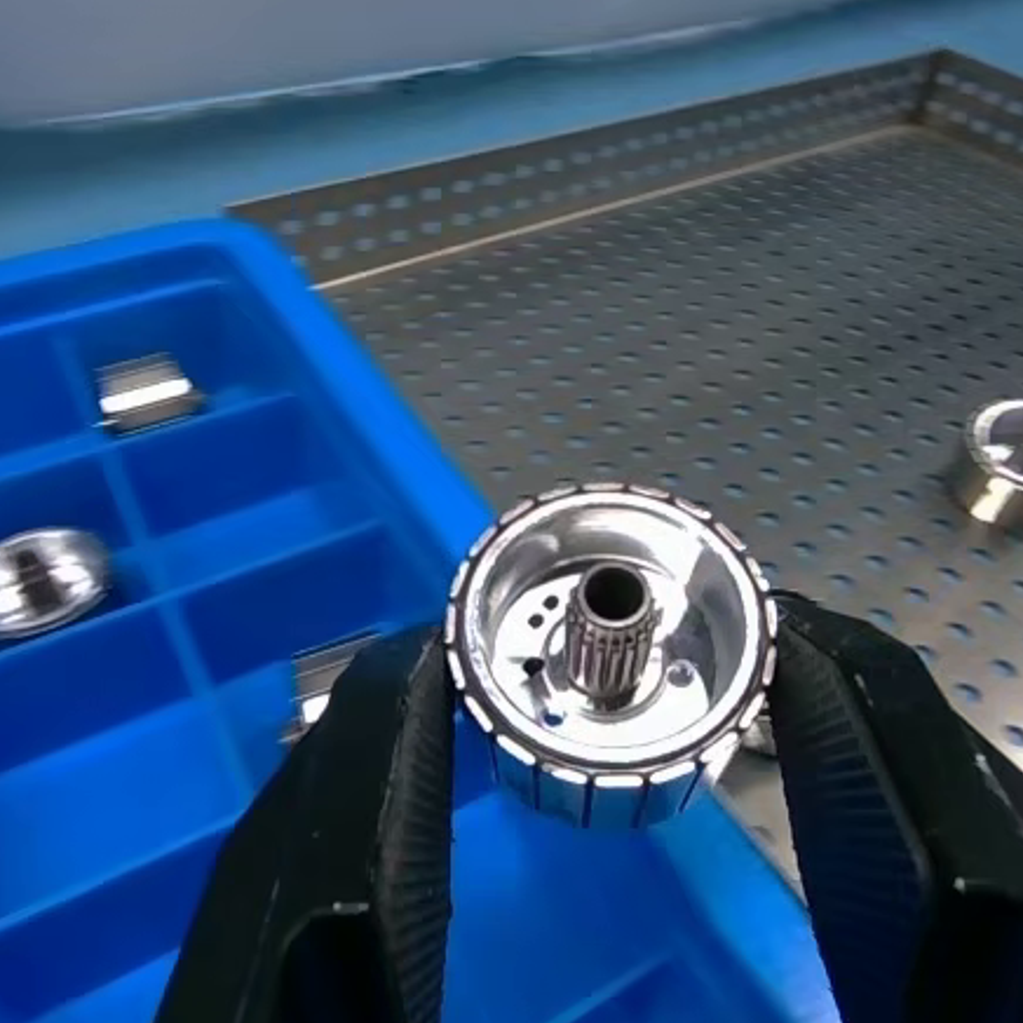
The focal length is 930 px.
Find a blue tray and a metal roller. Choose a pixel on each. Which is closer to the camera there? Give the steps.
Blue tray: pixel (55, 780), depth ≈ 20.3 cm
Metal roller: pixel (613, 615), depth ≈ 10.5 cm
Compare the depths: 10.5 < 20.3
Closer: metal roller
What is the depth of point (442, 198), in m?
0.384
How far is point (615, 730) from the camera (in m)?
0.102
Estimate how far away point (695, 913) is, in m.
0.134
